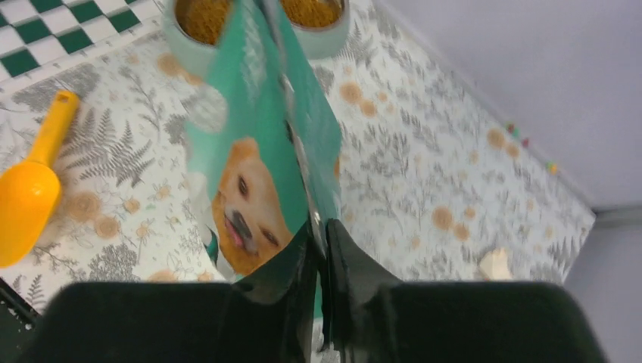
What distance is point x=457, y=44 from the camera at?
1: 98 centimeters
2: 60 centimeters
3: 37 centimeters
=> 2: 60 centimeters
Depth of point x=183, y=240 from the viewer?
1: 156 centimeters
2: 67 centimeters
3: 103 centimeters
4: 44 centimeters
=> 4: 44 centimeters
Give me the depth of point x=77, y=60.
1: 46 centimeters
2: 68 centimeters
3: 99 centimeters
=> 1: 46 centimeters
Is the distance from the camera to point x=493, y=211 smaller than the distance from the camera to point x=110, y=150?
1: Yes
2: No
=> 2: No
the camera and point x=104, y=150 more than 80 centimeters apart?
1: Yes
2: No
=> 2: No
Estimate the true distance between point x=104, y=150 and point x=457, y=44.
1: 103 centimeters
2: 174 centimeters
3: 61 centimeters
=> 3: 61 centimeters
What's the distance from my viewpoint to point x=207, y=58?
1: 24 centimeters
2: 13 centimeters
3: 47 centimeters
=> 3: 47 centimeters
